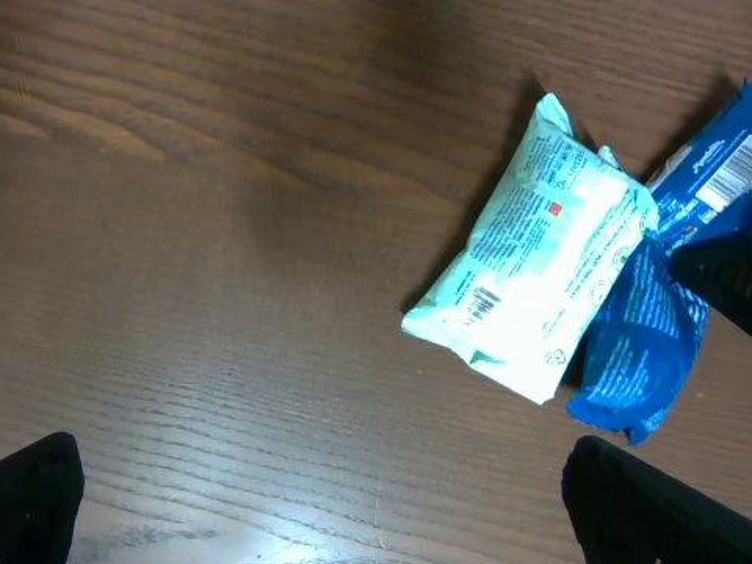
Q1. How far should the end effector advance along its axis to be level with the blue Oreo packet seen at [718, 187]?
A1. 175 mm

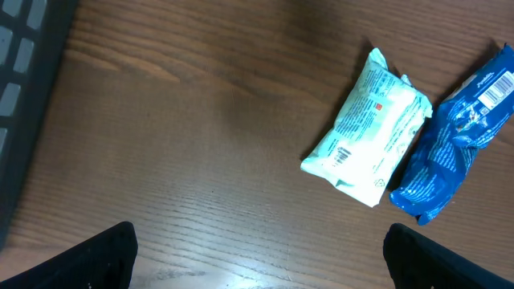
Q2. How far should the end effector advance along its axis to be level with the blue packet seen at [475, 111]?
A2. 162 mm

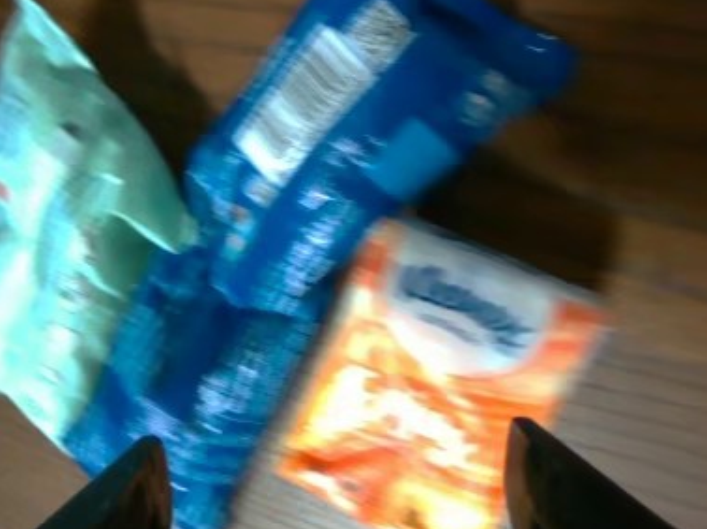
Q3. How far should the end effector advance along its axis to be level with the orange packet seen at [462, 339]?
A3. 38 mm

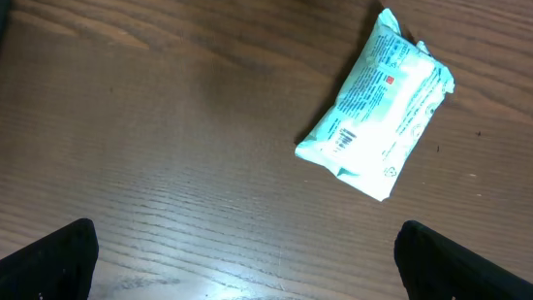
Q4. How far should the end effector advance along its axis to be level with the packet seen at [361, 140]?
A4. 139 mm

